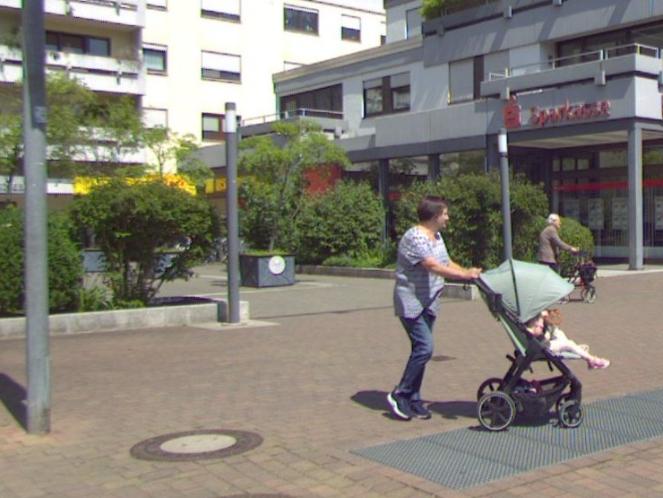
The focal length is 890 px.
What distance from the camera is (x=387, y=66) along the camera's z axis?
31.0 meters

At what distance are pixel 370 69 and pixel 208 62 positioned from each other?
12.2m

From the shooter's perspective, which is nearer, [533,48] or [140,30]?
[533,48]

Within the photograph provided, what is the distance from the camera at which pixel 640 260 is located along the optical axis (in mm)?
19698

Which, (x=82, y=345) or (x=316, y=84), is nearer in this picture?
(x=82, y=345)

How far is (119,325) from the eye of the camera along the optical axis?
1284 centimetres

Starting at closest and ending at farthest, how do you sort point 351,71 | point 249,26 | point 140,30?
point 351,71, point 140,30, point 249,26

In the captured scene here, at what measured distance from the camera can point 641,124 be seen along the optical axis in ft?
64.5

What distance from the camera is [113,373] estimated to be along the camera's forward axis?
342 inches

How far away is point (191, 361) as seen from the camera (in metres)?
9.21

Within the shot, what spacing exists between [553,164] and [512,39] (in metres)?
3.83

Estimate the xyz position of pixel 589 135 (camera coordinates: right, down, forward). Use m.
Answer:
(6.63, -2.80, 22.16)

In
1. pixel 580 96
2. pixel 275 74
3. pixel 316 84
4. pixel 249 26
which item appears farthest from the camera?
pixel 249 26

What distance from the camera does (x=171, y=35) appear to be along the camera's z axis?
133ft

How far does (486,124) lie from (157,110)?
66.7 feet

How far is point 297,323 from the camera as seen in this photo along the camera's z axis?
12.7 meters

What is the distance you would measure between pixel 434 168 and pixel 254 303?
35.9ft

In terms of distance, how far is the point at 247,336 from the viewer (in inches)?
442

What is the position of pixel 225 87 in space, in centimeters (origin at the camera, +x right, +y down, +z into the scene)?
(-461, -709, 4203)

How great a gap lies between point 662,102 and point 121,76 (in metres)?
24.3

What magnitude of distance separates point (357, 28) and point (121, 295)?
34.5 meters

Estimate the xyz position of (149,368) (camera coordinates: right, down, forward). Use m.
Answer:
(-1.63, 1.06, 8.89)

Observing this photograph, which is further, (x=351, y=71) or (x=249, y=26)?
(x=249, y=26)
